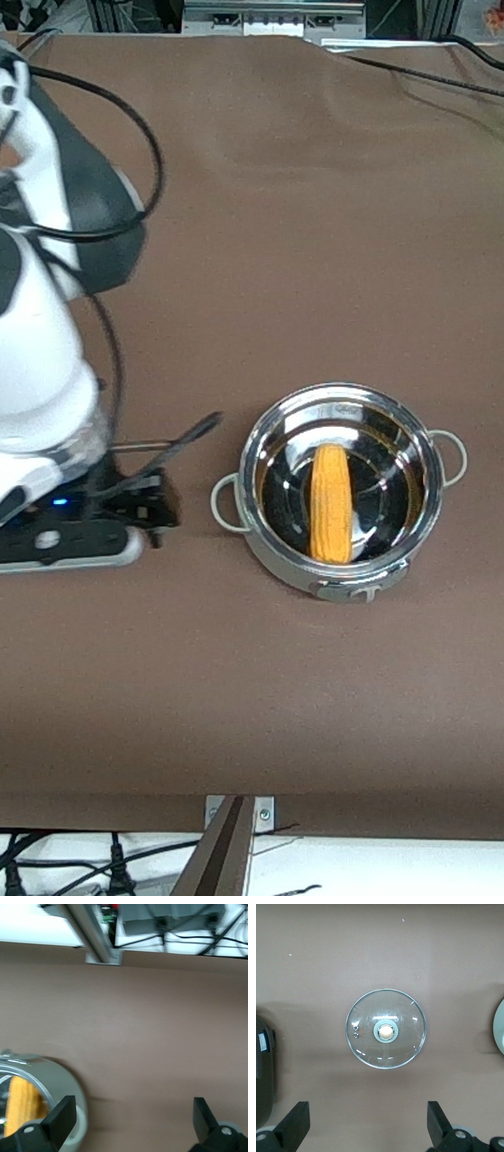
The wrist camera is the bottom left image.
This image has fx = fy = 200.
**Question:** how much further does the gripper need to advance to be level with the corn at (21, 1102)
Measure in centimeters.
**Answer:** 16.1 cm.

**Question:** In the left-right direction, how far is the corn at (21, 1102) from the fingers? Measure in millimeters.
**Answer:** 202 mm to the left.

